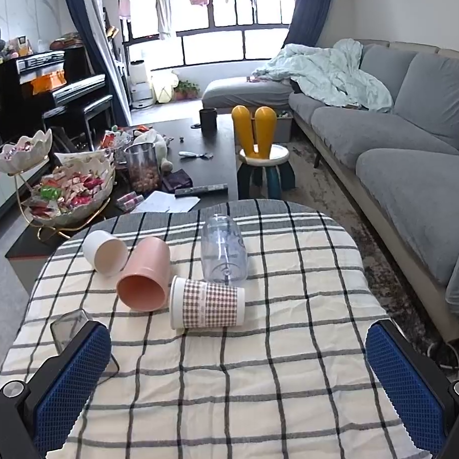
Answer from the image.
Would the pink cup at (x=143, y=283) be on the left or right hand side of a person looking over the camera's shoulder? Left.
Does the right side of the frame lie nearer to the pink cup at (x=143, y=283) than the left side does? No.
